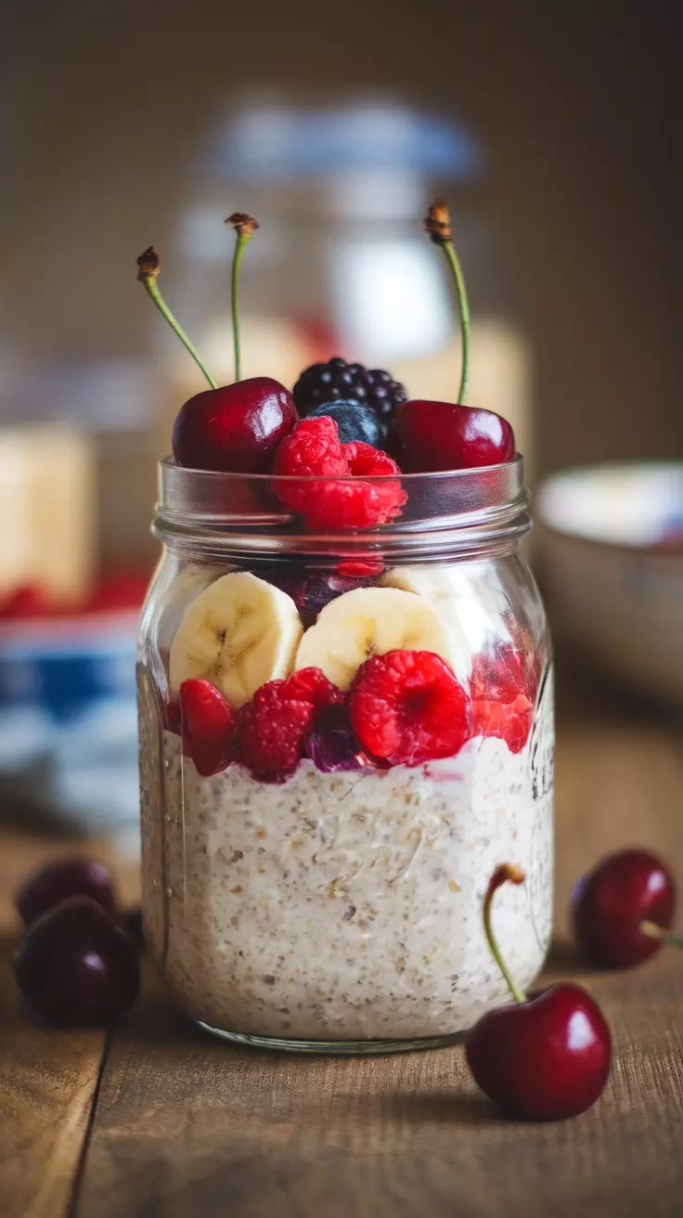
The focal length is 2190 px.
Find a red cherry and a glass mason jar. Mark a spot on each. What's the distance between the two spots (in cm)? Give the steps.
Red cherry: pixel (538, 1044), depth ≈ 41.7 cm
Glass mason jar: pixel (358, 769), depth ≈ 43.7 cm
Offset in the image plane ≈ 6.1 cm
Depth offset = 43.7 - 41.7 = 2.0 cm
Distance = √(offset in the image plane² + depth offset²) = √(6.1² + 2.0²) = 6.4 cm
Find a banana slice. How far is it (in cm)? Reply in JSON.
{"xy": [370, 631], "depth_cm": 43.1}
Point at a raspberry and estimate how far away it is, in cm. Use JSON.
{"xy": [335, 495], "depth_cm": 43.2}
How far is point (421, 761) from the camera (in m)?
0.440
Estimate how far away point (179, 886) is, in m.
0.461
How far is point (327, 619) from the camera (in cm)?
43.2
